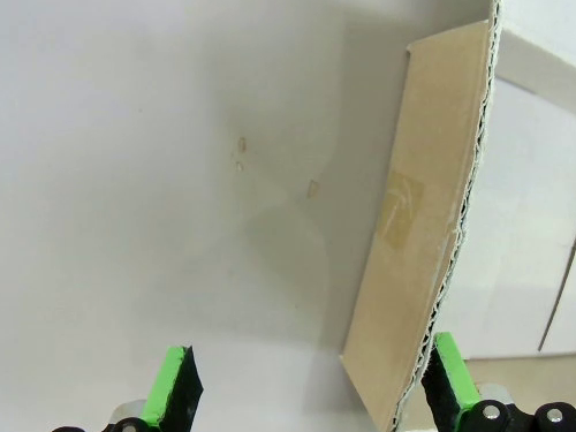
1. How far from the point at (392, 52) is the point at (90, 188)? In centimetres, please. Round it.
23 centimetres
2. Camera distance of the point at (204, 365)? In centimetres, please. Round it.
31 centimetres
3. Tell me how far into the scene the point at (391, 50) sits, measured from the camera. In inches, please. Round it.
11 inches
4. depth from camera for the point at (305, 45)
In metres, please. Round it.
0.27 metres
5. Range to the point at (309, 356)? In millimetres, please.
325 millimetres
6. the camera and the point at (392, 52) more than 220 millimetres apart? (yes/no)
yes
